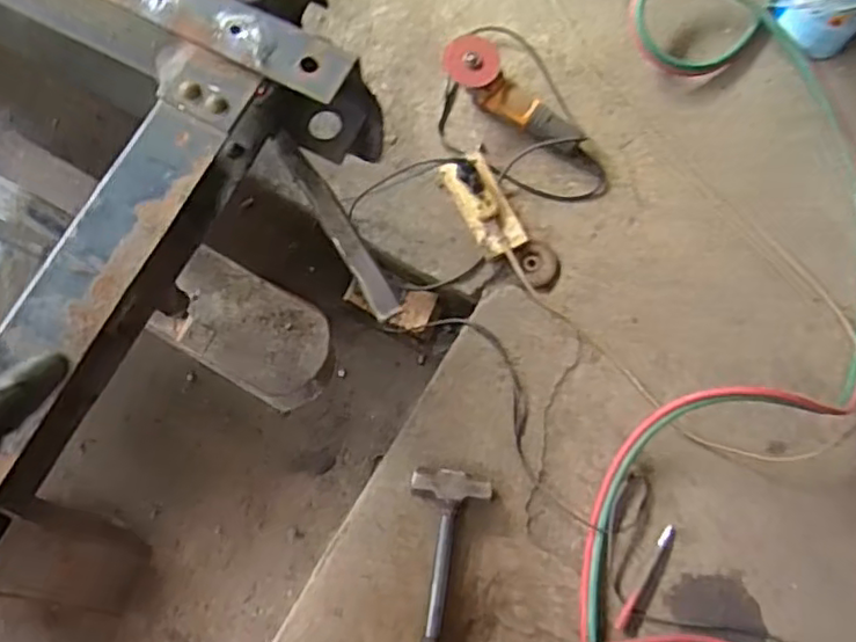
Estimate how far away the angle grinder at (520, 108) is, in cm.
131.8
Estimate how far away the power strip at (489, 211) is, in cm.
128.1
